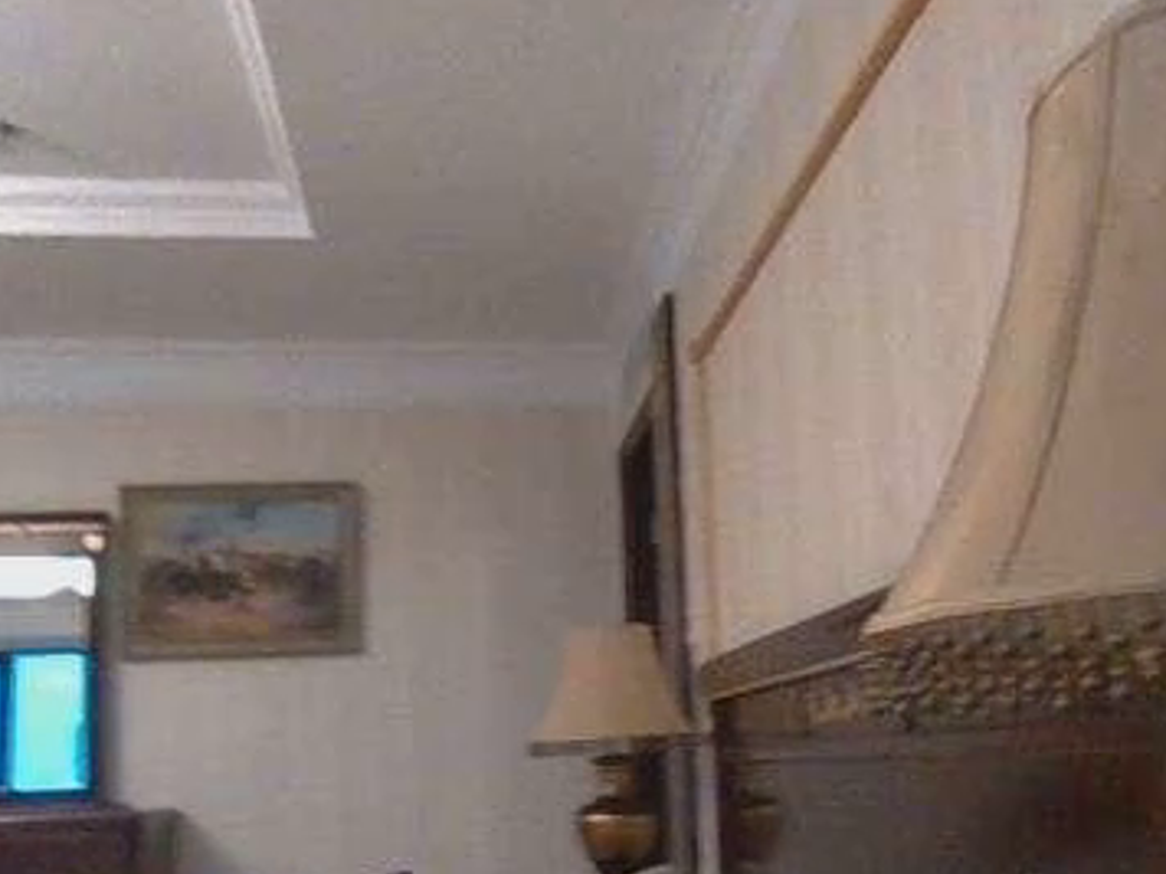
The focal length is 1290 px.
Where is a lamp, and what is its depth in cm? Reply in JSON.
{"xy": [614, 708], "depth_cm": 312.3}
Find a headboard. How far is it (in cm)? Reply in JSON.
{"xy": [889, 839], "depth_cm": 173.8}
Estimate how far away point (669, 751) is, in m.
3.486
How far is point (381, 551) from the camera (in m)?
4.472
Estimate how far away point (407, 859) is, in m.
4.319
